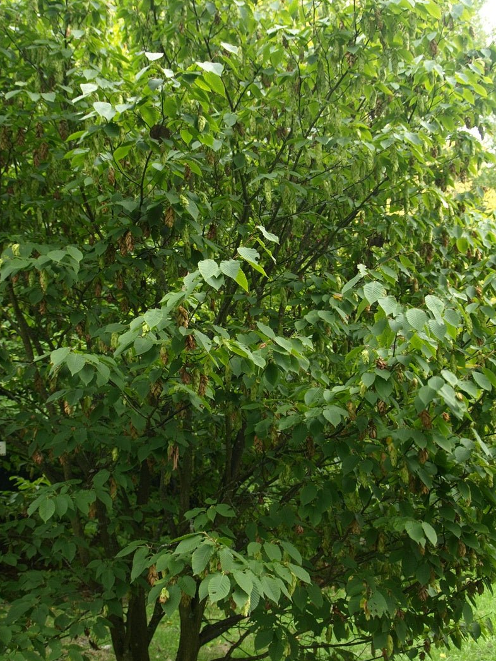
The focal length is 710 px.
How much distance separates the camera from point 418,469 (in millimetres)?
2624

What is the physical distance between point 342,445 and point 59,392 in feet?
3.48

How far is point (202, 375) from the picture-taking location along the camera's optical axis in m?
2.40

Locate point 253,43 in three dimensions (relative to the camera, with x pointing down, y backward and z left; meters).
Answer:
(-1.33, -3.25, -0.03)

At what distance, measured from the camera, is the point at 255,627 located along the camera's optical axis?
11.2 ft

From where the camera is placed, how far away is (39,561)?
437 centimetres

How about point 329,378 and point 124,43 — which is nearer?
point 329,378

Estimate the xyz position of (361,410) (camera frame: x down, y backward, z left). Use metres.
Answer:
(0.28, -2.60, -0.40)

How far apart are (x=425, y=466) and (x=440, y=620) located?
34.8 inches

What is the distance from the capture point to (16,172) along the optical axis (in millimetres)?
3280

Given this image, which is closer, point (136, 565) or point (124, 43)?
point (136, 565)

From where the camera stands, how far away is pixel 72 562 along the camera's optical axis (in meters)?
3.60

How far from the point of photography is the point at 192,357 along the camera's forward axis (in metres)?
2.42

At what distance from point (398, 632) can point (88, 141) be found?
230cm

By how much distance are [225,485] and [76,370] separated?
150 cm

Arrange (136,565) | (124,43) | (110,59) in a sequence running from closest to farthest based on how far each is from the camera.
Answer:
(136,565), (110,59), (124,43)

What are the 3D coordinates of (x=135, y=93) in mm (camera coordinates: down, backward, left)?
(-994, -2907, 471)

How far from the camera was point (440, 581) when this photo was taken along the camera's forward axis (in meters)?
3.14

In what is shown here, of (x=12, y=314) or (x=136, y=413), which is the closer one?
(x=136, y=413)

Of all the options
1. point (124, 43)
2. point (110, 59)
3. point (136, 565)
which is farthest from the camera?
point (124, 43)

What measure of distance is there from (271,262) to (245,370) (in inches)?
51.3

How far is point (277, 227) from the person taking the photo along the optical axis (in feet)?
11.4

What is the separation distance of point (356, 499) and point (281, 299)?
103cm
